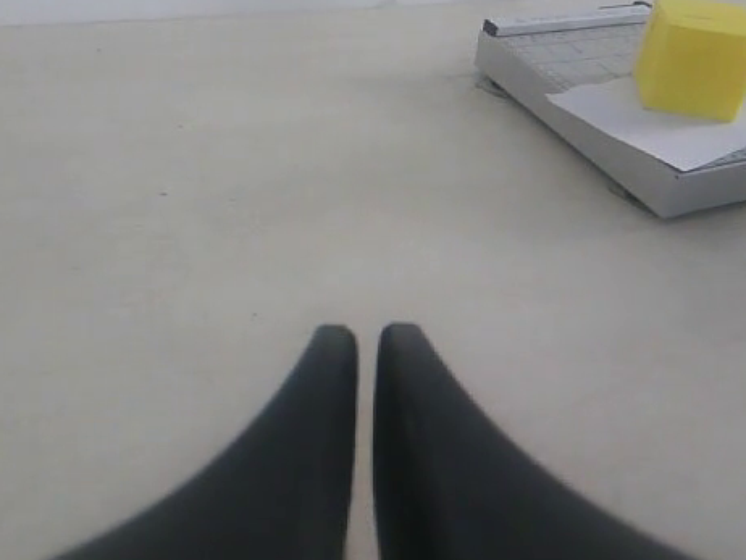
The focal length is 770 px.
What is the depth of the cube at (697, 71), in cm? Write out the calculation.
Real span ≈ 8.1 cm
Endpoints: (689, 114), (711, 0)
Apparent span = sqrt((711 - 689)^2 + (114 - 0)^2) = 116 px
Depth = focal length * real span / apparent span = 770 * 8.1 / 116 = 53.8 cm
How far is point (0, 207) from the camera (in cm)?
42.9
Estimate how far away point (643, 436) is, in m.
0.343
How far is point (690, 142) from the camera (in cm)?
49.1
